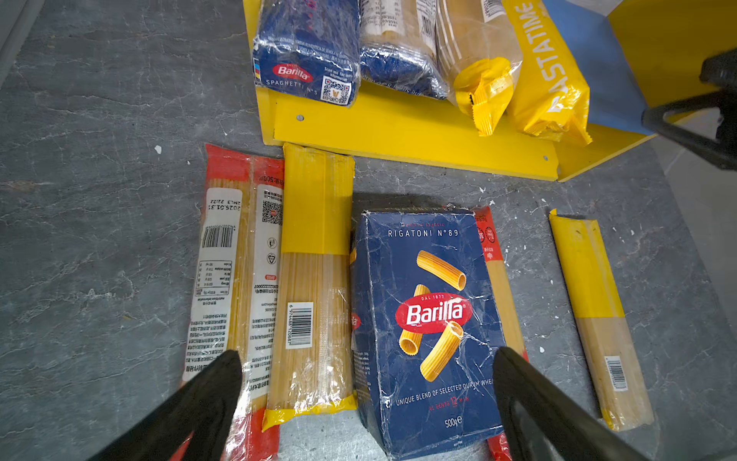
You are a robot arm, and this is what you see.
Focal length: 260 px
Would a small rightward step of the gripper, as seen by the wrist camera, shrink its side-to-side gap to the blue Barilla rigatoni pack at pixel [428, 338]?
=> Yes
Seen from the wrist camera, should the robot steer its gripper left or right to retreat from the blue Barilla rigatoni pack?
=> Left
